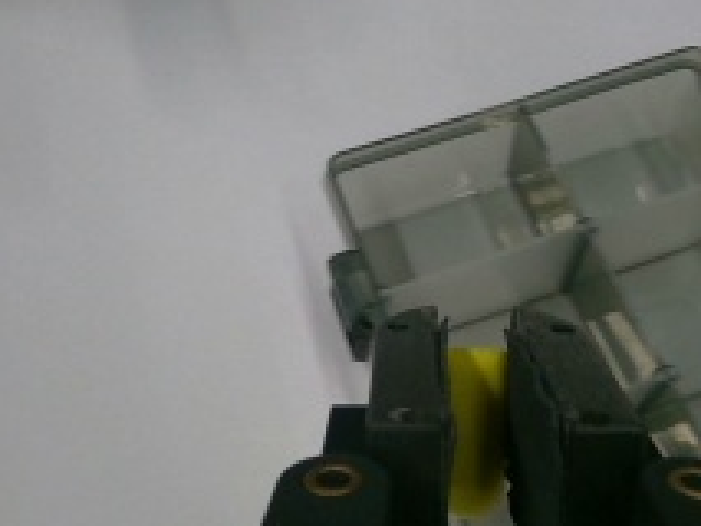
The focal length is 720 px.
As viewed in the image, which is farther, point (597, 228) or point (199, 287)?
point (199, 287)

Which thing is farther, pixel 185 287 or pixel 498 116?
pixel 185 287

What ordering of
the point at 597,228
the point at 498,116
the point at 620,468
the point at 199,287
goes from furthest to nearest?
the point at 199,287 > the point at 498,116 > the point at 597,228 > the point at 620,468

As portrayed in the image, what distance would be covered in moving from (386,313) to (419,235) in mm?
58

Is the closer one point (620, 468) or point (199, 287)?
point (620, 468)

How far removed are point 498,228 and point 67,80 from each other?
18.6cm

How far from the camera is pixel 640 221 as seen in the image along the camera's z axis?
211 mm

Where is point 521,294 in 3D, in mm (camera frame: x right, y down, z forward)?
(56, 10, 229)

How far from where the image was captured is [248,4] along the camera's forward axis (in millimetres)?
317

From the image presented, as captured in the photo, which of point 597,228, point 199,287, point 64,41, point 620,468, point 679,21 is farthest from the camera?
point 64,41

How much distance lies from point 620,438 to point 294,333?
181 millimetres

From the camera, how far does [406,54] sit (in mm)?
296

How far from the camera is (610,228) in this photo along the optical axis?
0.207m

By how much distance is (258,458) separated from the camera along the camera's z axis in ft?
0.730

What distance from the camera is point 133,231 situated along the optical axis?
0.268 metres

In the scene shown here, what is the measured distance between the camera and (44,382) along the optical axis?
9.55 inches

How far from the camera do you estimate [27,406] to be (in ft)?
0.785

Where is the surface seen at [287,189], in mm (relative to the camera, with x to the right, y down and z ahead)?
(-22, -27, 270)

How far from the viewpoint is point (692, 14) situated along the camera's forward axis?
0.957ft

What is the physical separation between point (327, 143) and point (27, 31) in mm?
144

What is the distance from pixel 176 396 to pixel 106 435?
0.025 metres

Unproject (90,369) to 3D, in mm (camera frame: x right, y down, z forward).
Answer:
(-86, 36, 243)

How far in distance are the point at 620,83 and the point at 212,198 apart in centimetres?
14.8
